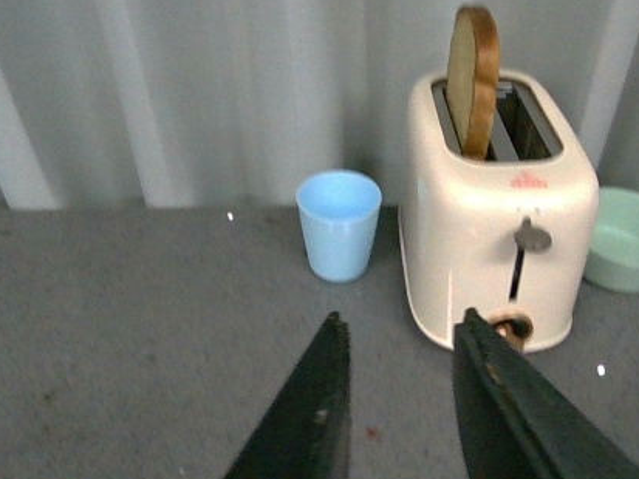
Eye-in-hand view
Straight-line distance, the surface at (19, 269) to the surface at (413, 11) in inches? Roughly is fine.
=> 18 inches
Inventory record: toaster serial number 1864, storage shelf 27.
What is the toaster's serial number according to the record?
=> The toaster's serial number is 1864.
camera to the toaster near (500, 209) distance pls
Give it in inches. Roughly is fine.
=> 17 inches
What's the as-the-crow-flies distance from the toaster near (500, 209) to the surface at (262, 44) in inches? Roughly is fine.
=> 11 inches
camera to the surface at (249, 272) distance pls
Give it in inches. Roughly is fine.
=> 24 inches
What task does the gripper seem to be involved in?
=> It seems to be doing a toy kitchen task, perhaps making toast.
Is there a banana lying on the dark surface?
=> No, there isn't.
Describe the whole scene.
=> A cream-colored toaster with a slice of bread sticking out of its top stands on a dark, speckled surface. A light blue cup is to its left, and a pale green container is partly hidden behind it on the right. Pale grey curtain-like material hangs in the background, and two dark gripper fingers reach in from the bottom.
